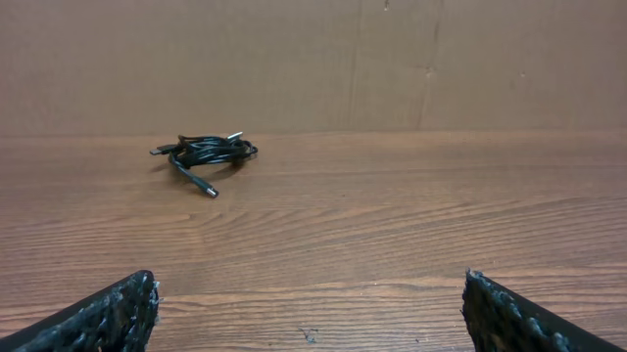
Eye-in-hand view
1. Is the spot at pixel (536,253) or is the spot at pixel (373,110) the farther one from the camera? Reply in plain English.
It's the spot at pixel (373,110).
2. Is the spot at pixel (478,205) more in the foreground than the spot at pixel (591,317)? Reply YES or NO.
NO
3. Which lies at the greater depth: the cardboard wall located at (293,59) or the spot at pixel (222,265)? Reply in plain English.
It would be the cardboard wall located at (293,59).
